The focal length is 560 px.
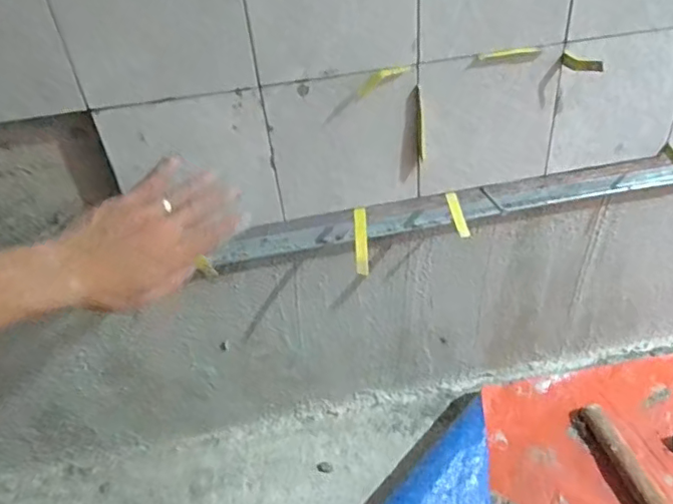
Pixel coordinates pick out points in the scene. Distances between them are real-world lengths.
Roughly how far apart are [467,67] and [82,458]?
754mm

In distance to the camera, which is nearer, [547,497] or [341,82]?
[341,82]

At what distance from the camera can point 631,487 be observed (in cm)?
72.2

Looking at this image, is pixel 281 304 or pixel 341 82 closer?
pixel 341 82

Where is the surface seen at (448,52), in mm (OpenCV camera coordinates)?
(106, -189, 521)

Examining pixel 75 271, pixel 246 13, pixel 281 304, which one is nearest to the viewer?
pixel 75 271

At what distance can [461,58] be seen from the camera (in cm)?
52.9

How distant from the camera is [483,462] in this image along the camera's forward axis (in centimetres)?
75.2

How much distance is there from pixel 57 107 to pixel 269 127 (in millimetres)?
185

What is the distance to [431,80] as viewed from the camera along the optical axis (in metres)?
0.535

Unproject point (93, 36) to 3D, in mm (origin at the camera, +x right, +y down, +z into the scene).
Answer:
(-201, -179, 470)

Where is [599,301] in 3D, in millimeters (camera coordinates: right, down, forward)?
(396, 74, 828)

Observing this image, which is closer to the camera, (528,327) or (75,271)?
(75,271)

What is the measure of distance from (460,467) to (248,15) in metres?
0.602

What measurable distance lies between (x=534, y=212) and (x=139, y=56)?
47.7 centimetres

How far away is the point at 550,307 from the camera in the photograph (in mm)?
813

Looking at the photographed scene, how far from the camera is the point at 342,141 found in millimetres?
564

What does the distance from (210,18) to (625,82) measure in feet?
1.394

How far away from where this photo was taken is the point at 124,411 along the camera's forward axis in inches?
31.98

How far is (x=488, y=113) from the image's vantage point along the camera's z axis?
57.6 cm

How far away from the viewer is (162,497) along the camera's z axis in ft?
2.635

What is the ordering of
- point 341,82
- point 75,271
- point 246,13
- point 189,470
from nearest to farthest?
point 75,271 < point 246,13 < point 341,82 < point 189,470

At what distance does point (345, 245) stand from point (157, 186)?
248 millimetres
